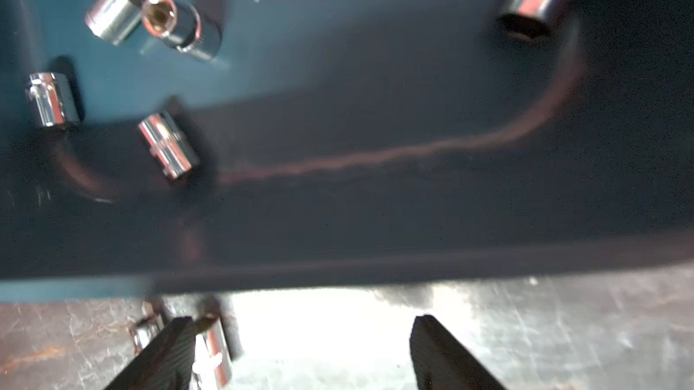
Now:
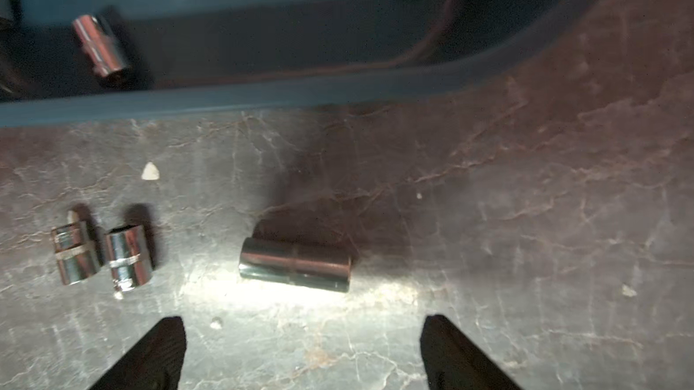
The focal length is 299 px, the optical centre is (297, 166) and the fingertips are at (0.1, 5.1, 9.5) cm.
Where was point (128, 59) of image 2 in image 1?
[195, 154]
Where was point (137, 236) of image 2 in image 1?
[216, 336]
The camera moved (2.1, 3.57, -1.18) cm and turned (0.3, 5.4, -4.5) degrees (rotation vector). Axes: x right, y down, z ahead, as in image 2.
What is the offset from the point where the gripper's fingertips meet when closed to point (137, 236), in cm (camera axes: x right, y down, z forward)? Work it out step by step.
Match in image 1: (216, 336)
Lens distortion: small
Corrected for the turn = (216, 336) rotated by (-0.3, -5.4, 4.5) degrees = (171, 335)
Parallax in y = 335 − 236 = 99 px
Pixels from centre = 335 − 166 = 169 px
Depth = (focal length × move down − pixels from centre × move ahead) ÷ parallax = (299 × 3.57 − 169 × (-1.18)) ÷ 99 = (1067.43 − (-199.42)) ÷ 99 = 1266.85 ÷ 99 = 12.8 cm
Right of the camera ≈ -6.9 cm
Down from the camera ≈ 2.8 cm
From the fingertips = (right, down, depth) − fingertips = (-6.9, 2.8, 12.8) − (0.1, 5.1, 9.5) = (-7.0, -2.3, 3.3) cm
Is that point where the fingertips would close? no
